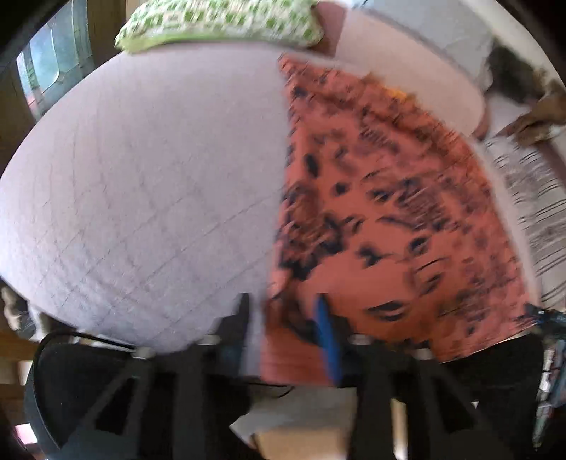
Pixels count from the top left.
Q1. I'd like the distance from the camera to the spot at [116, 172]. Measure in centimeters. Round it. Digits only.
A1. 15

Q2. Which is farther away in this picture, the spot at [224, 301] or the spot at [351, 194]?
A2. spot at [351, 194]

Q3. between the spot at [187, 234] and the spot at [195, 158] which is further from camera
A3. spot at [195, 158]

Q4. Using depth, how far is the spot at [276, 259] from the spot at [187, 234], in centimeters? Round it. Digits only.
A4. 7

